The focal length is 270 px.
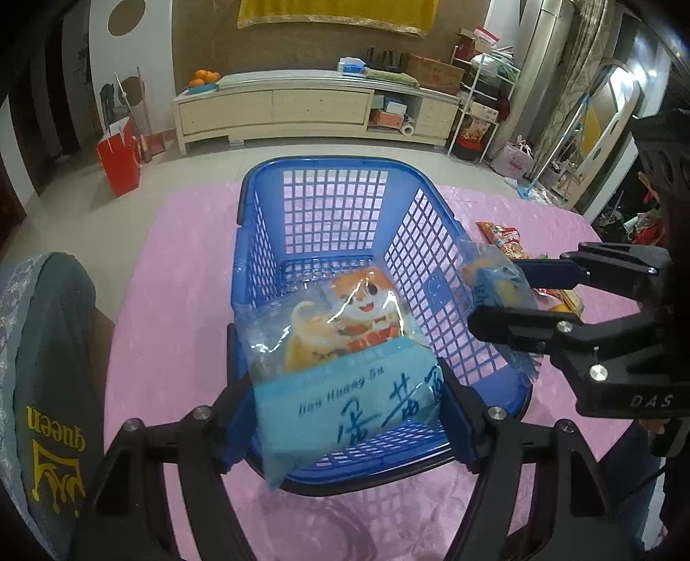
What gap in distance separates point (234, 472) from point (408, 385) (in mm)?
195

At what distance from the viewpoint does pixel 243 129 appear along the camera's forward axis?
46.93 inches

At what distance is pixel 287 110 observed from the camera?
1.17 metres

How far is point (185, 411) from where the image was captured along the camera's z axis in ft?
0.65

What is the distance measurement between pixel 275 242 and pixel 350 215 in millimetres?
89

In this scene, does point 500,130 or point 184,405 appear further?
point 500,130

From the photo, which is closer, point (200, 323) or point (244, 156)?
point (200, 323)

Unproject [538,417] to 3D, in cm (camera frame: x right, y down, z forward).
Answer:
(23.1, 15.6, 23.2)

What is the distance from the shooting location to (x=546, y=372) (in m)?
0.27

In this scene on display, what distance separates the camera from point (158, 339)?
23.2 centimetres

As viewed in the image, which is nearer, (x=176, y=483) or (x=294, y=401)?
(x=294, y=401)

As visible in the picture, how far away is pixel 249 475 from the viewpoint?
0.573 feet

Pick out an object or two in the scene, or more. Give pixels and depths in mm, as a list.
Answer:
- pink bench (173, 268): 285 mm
- blue basket (315, 242): 307 mm

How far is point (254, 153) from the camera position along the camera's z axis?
4.033ft

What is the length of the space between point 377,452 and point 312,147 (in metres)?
1.51

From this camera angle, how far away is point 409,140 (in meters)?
1.47

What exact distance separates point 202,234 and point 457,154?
1768mm

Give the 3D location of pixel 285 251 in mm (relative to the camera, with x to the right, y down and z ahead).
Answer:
(-76, -44, 303)
